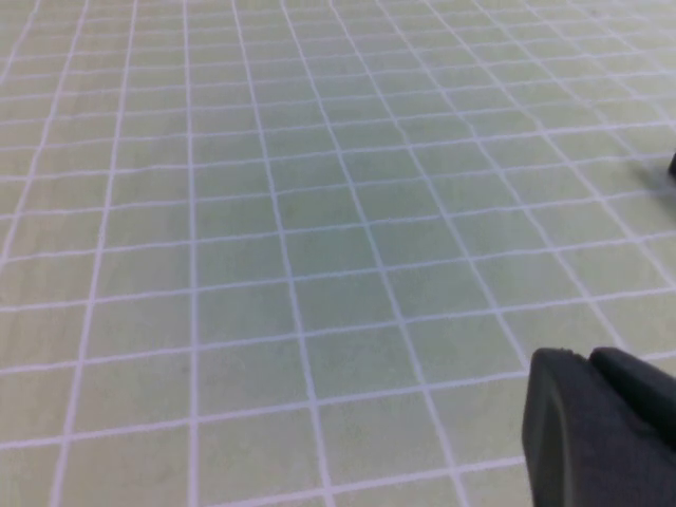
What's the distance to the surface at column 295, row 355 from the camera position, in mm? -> 297 mm
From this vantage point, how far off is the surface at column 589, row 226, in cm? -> 37.6 cm
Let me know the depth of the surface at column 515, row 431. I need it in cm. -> 26.6 cm
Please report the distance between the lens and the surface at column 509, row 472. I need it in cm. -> 25.1 cm
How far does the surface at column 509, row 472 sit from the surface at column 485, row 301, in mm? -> 99 mm
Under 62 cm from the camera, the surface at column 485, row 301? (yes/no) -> yes
